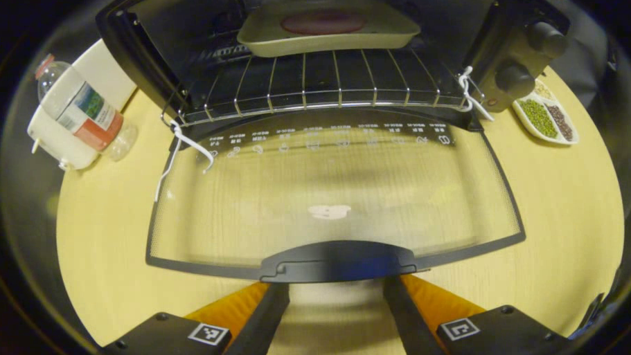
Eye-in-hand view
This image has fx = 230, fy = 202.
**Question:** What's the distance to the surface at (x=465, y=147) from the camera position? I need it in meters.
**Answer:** Roughly 0.18 meters.

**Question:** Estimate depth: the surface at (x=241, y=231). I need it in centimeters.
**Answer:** Looks like 17 centimeters.

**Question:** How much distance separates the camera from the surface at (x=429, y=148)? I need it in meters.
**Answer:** It's 0.18 meters away.

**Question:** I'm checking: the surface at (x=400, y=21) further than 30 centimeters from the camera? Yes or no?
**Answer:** No

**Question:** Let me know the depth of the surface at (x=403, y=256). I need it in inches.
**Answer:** Approximately 4 inches.

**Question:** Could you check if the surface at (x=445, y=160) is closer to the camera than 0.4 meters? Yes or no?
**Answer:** Yes

